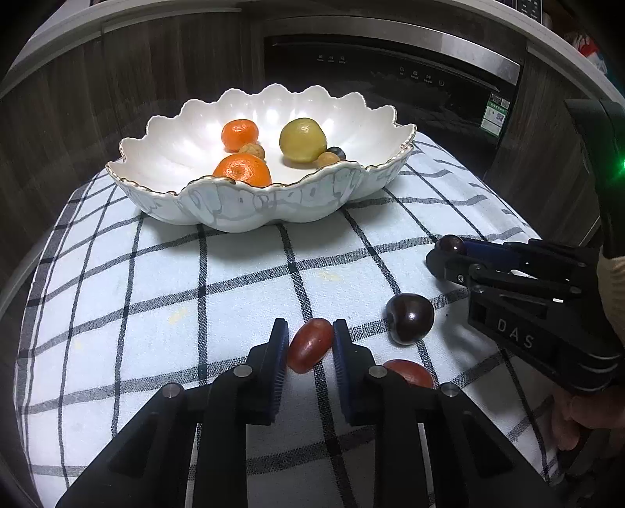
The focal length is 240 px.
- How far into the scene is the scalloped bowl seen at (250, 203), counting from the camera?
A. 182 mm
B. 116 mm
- B.
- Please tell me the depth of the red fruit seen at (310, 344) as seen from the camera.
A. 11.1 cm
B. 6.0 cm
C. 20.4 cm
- A.
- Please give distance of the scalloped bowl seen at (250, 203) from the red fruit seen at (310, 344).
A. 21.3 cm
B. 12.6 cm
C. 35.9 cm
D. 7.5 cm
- D.
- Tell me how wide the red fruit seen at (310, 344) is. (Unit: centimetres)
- 1.8 cm
